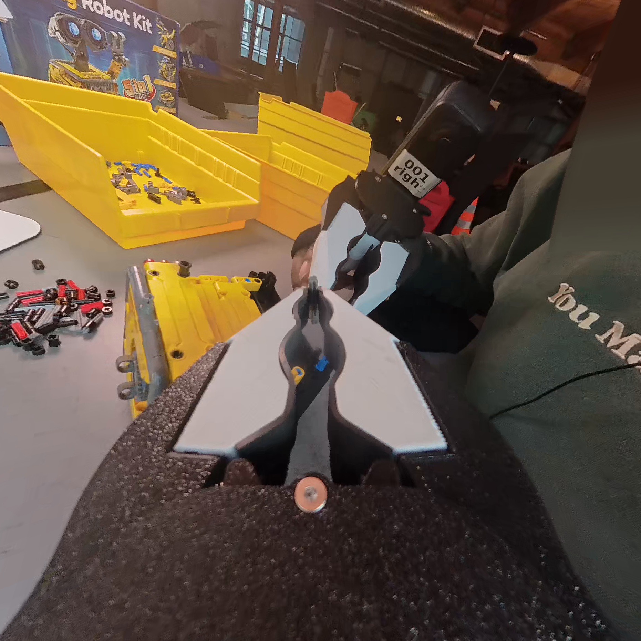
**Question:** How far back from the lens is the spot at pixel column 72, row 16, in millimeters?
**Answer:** 396 millimeters

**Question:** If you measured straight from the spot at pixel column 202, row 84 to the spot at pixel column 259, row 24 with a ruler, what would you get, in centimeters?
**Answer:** 490.8 centimeters

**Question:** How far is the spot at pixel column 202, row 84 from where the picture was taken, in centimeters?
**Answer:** 81.9 centimeters

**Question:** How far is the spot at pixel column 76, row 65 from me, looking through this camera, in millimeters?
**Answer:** 426 millimeters

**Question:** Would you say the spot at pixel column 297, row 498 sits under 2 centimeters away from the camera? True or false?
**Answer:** false

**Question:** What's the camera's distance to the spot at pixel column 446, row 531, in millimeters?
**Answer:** 48 millimeters

